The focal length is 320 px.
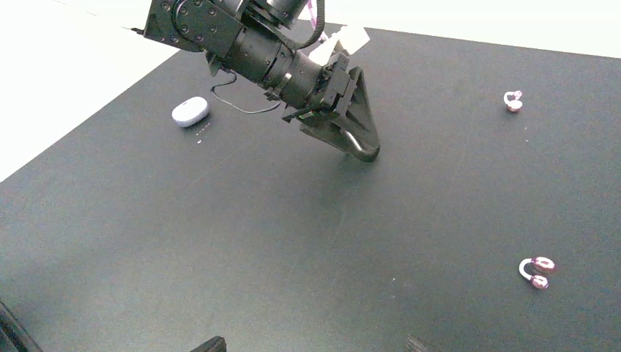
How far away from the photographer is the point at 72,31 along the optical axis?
591 mm

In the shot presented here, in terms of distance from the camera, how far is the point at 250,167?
448 mm

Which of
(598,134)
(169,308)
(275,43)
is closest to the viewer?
(275,43)

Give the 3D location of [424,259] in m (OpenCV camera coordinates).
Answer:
(0.120, 0.085, 0.324)

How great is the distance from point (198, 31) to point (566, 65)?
0.53 meters

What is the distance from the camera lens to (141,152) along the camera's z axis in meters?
0.51

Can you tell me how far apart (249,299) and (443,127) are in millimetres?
334

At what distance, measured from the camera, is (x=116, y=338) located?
0.32 m

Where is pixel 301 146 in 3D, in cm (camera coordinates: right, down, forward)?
(-0.8, -4.4, 45.9)

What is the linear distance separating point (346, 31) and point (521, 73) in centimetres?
30.3

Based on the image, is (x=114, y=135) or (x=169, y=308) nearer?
(x=169, y=308)

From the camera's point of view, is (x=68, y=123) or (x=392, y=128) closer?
(x=392, y=128)

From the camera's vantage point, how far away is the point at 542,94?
446 millimetres

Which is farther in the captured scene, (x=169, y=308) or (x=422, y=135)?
(x=422, y=135)

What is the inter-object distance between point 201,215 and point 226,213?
34 millimetres

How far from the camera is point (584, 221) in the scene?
0.32 meters

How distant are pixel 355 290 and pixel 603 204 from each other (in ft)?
0.91

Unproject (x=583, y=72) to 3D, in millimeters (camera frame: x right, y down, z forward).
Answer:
(407, -154, 461)

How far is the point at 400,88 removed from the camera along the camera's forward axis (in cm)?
50.5

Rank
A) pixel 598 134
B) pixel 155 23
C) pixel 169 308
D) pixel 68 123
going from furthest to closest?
1. pixel 68 123
2. pixel 598 134
3. pixel 169 308
4. pixel 155 23

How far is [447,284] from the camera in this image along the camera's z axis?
12.02 inches

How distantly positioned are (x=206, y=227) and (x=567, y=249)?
390mm

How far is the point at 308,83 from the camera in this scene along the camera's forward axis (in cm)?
32.5
